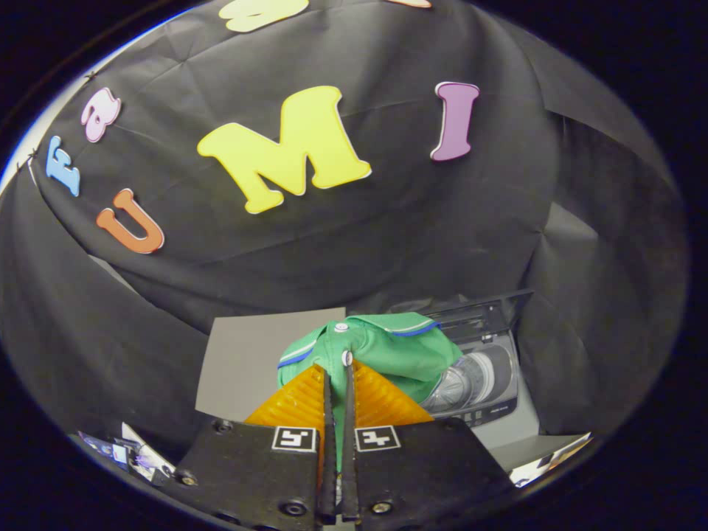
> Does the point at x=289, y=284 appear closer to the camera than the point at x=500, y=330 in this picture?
No.
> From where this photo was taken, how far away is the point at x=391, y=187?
Around 61.5 centimeters.
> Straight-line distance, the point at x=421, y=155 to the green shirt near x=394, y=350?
Around 57.0 centimeters.
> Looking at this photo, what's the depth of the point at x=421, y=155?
Around 53.4 centimeters.
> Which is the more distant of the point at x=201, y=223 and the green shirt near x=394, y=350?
The point at x=201, y=223.
